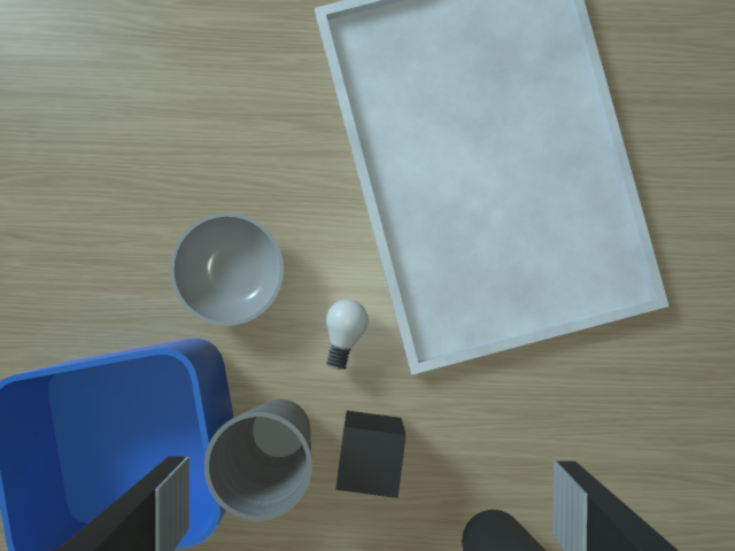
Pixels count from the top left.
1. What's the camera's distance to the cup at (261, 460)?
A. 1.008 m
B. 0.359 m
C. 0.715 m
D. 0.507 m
B. 0.359 m
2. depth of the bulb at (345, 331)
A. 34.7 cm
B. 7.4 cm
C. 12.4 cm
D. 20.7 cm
A. 34.7 cm
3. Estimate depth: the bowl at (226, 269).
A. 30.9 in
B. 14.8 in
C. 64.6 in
B. 14.8 in
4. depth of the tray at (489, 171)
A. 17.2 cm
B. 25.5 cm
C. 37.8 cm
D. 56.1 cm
C. 37.8 cm
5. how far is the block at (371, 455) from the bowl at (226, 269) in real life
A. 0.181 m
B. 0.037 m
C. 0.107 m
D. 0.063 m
A. 0.181 m
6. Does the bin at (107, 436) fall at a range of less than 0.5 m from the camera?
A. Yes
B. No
A. Yes
